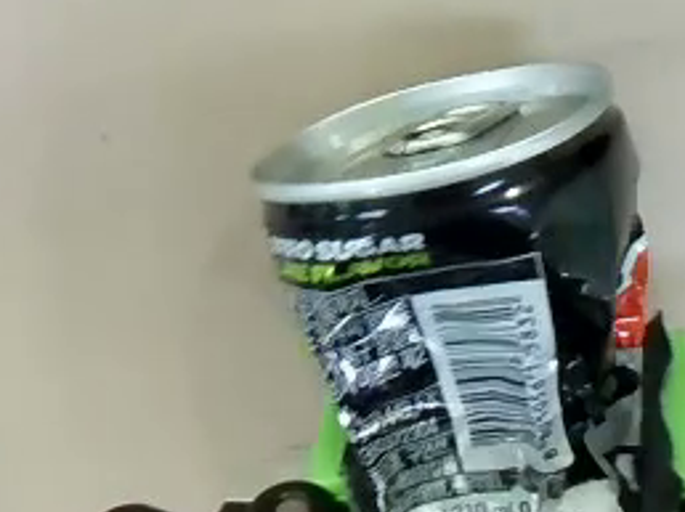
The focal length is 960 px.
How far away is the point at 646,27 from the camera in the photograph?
0.150 m

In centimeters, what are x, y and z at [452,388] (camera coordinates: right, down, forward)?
(1.3, 1.7, 11.8)

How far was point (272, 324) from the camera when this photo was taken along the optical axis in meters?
0.169

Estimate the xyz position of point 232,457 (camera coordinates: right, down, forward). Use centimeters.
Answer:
(-2.1, 3.8, 17.8)

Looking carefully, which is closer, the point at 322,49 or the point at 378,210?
the point at 378,210

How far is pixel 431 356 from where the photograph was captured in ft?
0.385

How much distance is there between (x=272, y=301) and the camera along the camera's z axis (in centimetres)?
16.8

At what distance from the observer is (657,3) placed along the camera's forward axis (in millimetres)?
149

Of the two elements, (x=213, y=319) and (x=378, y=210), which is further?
(x=213, y=319)

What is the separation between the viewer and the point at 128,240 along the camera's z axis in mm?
166

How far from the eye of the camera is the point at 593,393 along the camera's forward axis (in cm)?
12.2

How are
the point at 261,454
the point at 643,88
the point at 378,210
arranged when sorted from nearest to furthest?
the point at 378,210 → the point at 643,88 → the point at 261,454

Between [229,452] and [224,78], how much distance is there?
0.227 ft

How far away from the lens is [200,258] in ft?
0.545

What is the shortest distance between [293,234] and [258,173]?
0.010 m

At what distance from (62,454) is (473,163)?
0.111 meters

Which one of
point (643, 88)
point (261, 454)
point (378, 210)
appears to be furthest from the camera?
point (261, 454)

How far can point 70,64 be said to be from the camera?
157mm

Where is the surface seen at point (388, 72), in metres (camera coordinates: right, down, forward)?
(0.007, -0.030, 0.155)

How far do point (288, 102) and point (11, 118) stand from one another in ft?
0.161

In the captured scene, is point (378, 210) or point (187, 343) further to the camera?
point (187, 343)

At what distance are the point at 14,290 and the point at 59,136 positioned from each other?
3.1 centimetres

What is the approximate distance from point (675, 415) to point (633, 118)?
0.056 metres
